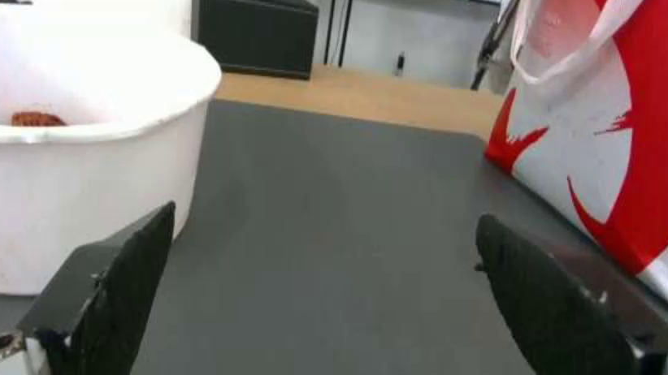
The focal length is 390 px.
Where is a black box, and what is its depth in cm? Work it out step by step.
Position in the image: (254, 29)
Edges: (191, 20), (314, 41)
Apparent size = √((314 − 191)² + (41 − 20)²) = 125 px
Actual size ≈ 20.8 cm
Distance from the camera = focal length × actual size / apparent size = 390 × 20.8 / 125 = 64.9 cm
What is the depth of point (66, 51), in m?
0.361
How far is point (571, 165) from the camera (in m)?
0.418
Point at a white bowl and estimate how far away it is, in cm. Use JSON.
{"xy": [2, 198], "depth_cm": 20.4}
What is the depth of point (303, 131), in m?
0.523
